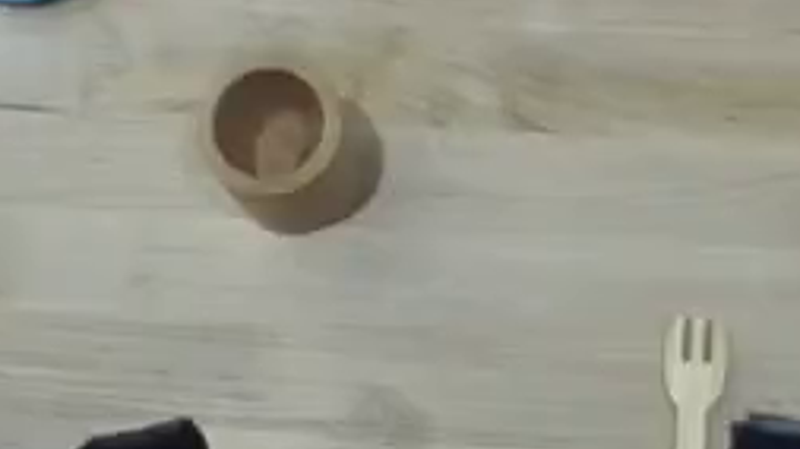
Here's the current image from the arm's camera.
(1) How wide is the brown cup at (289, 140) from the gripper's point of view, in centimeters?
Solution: I'd say 7.2 centimeters.
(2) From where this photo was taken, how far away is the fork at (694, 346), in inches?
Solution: It's 18.9 inches away.
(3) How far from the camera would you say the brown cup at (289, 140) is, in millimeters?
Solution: Looks like 474 millimeters.
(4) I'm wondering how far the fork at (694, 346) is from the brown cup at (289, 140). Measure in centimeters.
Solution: That's roughly 18.7 centimeters.
